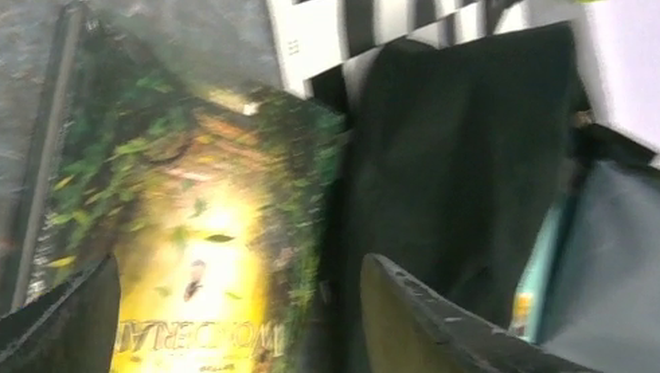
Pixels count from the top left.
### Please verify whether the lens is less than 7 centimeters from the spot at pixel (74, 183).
no

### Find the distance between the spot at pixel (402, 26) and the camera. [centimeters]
Its depth is about 37.1 centimeters.

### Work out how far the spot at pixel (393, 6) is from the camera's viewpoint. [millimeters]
Roughly 361 millimeters.

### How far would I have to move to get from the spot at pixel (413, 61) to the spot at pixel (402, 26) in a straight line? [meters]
0.074 meters

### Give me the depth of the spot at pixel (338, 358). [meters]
Somewhere near 0.310 meters.

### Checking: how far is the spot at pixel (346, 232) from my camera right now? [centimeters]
Depth: 29.3 centimeters.

